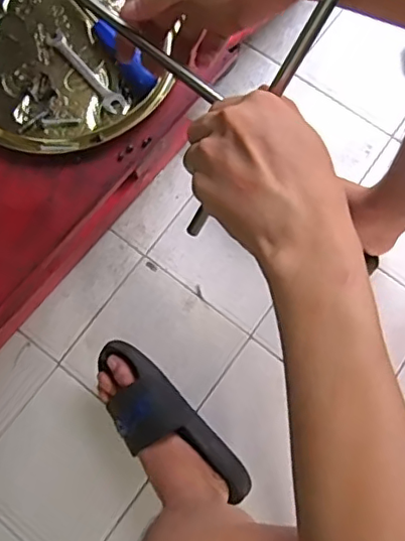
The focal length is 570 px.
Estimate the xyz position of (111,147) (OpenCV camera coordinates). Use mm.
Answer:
(-92, -125, 570)

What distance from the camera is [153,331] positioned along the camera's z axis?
86.4 centimetres

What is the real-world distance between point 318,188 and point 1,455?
694 millimetres

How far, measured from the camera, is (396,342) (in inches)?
35.35

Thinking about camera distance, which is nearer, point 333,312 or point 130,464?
point 333,312

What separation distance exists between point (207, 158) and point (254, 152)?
0.096 feet

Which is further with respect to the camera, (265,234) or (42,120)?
(42,120)

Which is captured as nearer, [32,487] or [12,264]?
[12,264]

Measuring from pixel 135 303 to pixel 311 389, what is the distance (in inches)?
23.73

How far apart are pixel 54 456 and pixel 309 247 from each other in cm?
65.7

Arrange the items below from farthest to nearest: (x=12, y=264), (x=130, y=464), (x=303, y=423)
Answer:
1. (x=130, y=464)
2. (x=12, y=264)
3. (x=303, y=423)

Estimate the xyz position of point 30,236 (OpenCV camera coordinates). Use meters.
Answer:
(-0.165, -0.034, 0.550)

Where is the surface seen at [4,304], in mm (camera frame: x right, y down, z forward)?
(-187, 31, 549)

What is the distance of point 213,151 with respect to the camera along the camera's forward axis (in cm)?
32.6

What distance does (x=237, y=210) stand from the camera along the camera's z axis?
321 mm

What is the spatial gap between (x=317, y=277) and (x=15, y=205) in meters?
0.359

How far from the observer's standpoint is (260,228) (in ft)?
1.031

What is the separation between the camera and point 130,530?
32.17 inches

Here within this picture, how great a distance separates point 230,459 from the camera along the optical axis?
766mm

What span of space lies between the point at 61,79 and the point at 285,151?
1.174ft

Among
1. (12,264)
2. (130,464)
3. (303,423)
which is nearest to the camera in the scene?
(303,423)

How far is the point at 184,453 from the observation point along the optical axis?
75.1 cm

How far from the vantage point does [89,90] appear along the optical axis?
58.3 cm
